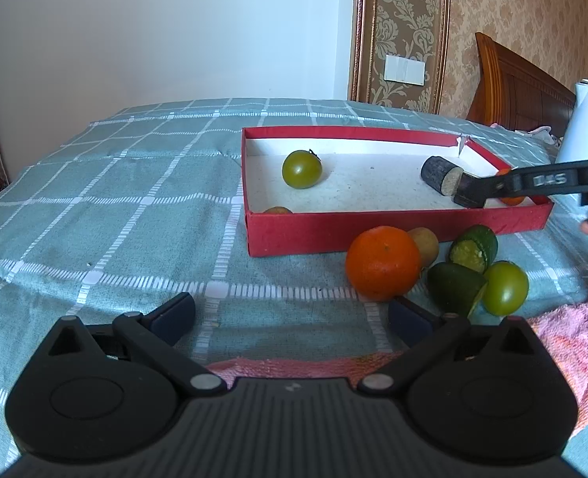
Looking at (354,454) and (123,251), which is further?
(123,251)

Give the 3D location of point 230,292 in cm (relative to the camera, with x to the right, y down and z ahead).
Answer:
(-3.7, 3.1, 16.6)

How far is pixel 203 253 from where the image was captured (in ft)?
0.63

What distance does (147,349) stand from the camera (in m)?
0.07

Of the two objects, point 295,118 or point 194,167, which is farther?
point 295,118

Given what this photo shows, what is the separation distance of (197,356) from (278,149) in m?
0.26

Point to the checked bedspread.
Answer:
(123, 213)

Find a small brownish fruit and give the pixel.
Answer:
(425, 245)

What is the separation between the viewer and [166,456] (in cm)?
3.7

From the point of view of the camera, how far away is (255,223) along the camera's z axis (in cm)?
17.2

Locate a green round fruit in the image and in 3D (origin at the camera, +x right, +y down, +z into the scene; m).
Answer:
(506, 288), at (0.126, 0.031, 0.140)

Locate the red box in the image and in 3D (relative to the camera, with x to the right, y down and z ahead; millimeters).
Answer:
(340, 231), at (29, -5, 183)

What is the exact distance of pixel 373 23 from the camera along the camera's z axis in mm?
696

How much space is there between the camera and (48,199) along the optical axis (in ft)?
0.79

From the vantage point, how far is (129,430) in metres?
0.04

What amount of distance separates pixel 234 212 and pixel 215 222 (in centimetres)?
2.0

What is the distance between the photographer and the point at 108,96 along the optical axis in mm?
678

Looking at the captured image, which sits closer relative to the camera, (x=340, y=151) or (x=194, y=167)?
(x=194, y=167)

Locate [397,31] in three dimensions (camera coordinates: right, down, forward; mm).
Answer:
(336, -664, 732)

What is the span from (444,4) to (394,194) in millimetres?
1011

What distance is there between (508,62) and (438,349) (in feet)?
4.81

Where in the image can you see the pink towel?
(576, 339)
